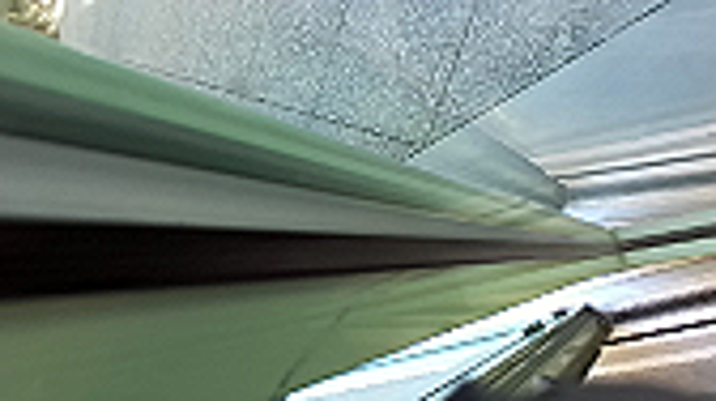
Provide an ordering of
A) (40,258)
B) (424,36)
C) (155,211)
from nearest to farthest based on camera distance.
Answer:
(40,258), (155,211), (424,36)

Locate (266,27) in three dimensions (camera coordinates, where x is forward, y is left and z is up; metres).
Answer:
(1.403, 0.329, 0.631)

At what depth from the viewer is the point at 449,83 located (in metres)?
1.019

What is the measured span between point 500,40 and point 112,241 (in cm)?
101.2

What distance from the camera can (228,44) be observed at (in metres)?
1.528

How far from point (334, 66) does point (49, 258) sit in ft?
3.978

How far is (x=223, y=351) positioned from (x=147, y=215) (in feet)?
0.190

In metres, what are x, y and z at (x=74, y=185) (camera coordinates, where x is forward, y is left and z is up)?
(0.115, 0.084, 0.004)

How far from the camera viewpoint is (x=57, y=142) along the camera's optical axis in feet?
0.399

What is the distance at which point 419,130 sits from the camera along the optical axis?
1076mm

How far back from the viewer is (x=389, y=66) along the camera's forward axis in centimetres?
112.0

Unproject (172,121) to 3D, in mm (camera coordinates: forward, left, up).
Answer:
(144, 69, 30)

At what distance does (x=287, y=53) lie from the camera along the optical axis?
4.426 feet

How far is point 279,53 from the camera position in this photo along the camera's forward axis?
136.9 cm

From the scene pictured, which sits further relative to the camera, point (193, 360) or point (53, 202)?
point (193, 360)

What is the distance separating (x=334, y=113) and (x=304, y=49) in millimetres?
265

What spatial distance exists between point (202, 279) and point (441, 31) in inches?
41.08

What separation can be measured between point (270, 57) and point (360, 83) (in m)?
0.420

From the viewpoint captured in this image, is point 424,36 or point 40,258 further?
point 424,36

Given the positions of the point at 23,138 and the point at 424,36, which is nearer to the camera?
the point at 23,138

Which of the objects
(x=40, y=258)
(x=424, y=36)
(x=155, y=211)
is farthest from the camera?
(x=424, y=36)

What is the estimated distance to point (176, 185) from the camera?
13.7cm

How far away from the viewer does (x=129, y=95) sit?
0.448 ft
